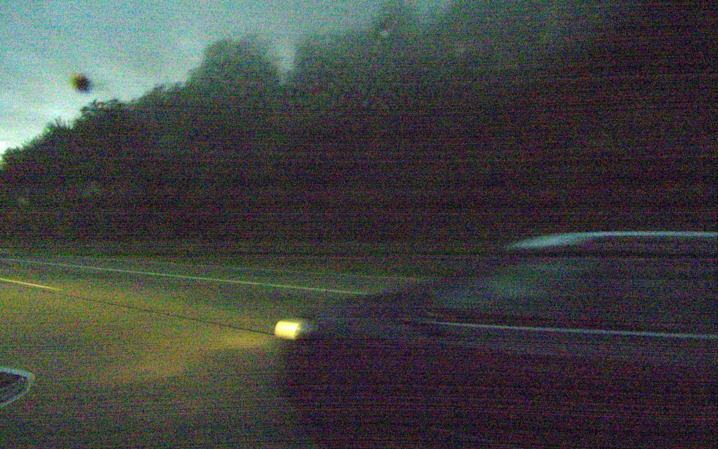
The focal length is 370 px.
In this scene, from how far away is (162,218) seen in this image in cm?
4272

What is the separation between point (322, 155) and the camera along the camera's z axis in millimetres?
29179

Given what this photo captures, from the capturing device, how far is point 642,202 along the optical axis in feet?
60.0

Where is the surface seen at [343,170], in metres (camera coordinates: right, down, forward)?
(-1.27, -4.54, 28.71)

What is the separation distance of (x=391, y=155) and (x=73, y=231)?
151 feet

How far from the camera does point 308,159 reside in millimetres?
28747

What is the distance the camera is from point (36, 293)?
9766mm

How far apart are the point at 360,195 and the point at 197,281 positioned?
44.8ft

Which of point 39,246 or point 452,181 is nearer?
point 452,181

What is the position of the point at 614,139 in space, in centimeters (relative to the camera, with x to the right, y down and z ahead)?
(1364, -471, 1962)

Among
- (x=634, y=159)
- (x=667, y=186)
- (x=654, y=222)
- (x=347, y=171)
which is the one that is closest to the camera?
(x=654, y=222)

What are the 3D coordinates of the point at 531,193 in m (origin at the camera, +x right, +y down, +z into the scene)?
(9.86, -2.11, 21.04)

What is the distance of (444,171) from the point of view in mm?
25926

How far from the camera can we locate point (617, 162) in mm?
19863

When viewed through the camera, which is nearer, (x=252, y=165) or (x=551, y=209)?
(x=551, y=209)

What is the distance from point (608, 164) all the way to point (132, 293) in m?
22.1

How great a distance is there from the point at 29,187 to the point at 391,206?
89267 mm

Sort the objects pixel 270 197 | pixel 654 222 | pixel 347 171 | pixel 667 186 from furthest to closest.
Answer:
pixel 270 197 → pixel 347 171 → pixel 667 186 → pixel 654 222

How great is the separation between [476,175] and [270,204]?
17.6m

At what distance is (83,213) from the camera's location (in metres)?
56.0

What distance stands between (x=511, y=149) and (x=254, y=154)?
2251cm

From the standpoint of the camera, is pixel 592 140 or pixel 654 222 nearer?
pixel 654 222

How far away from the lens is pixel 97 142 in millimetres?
57137
